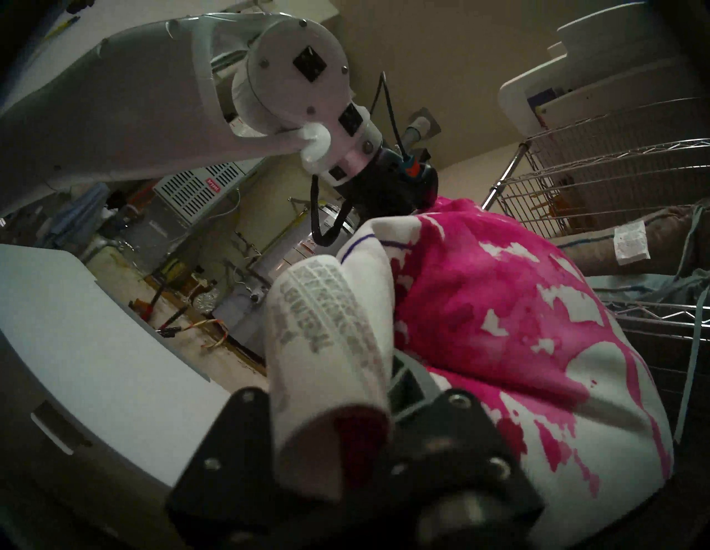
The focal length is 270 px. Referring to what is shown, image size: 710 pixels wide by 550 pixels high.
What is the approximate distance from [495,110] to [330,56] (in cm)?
242.3

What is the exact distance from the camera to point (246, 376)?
1882 millimetres

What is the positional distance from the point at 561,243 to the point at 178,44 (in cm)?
60.7

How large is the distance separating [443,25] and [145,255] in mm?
2699

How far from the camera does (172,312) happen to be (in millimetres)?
1630

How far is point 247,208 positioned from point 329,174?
2.481 meters

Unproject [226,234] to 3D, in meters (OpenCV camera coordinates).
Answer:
(-1.134, -0.308, 2.385)

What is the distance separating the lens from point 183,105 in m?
0.143

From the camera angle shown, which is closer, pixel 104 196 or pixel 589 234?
pixel 589 234

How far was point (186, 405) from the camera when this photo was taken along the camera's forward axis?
526mm

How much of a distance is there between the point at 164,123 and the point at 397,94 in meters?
2.857

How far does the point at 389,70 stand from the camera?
2.292 m

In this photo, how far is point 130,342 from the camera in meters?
0.551

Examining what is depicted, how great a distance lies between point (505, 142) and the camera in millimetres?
2133

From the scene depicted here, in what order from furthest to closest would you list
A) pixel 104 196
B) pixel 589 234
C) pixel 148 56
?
pixel 104 196 > pixel 589 234 > pixel 148 56

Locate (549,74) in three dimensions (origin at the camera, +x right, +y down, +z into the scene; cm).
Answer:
(57.2, -55.7, 63.4)

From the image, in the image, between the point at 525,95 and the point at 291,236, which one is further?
the point at 291,236

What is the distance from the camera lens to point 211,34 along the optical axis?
0.468ft

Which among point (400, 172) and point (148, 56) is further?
point (400, 172)

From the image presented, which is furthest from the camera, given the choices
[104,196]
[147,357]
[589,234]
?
[104,196]

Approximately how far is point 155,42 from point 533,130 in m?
1.042

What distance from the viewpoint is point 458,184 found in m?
2.255

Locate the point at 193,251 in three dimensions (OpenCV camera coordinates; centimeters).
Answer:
(-134.5, -14.4, 220.0)
